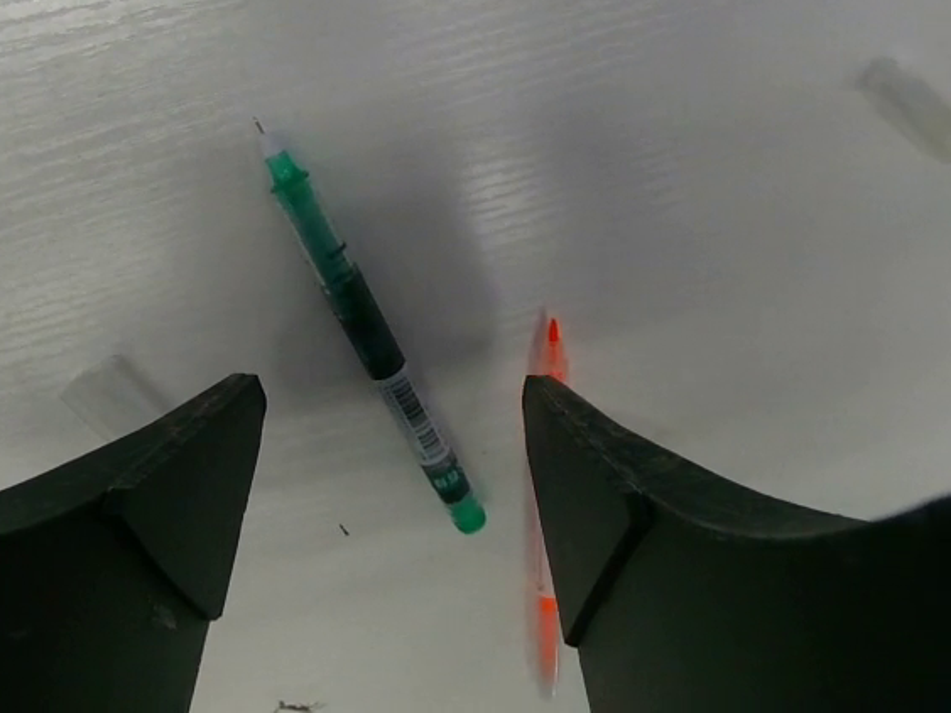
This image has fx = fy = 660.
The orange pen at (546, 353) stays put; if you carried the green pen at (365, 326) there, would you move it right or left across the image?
Right.
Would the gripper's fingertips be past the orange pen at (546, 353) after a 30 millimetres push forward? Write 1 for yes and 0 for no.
1
